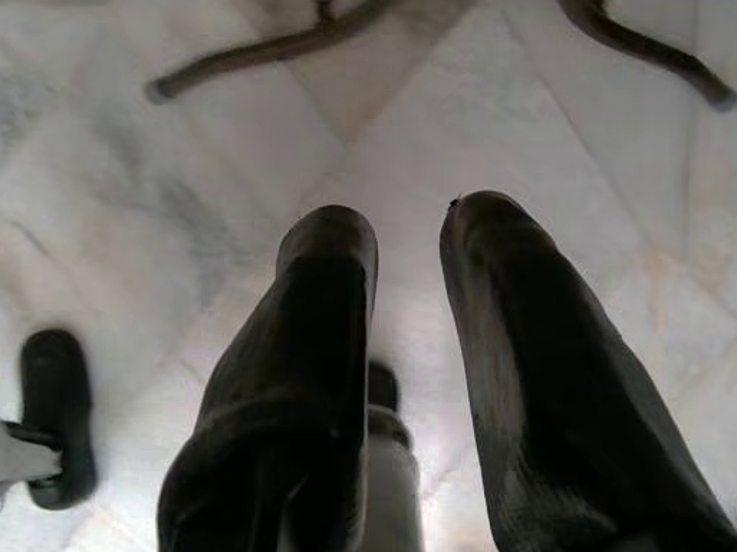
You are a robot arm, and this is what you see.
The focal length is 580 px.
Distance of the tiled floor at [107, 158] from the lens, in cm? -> about 66.9 cm
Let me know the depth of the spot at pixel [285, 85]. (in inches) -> about 26.2 in
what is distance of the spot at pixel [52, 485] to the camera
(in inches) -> about 24.2 in
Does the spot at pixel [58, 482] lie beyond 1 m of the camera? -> no
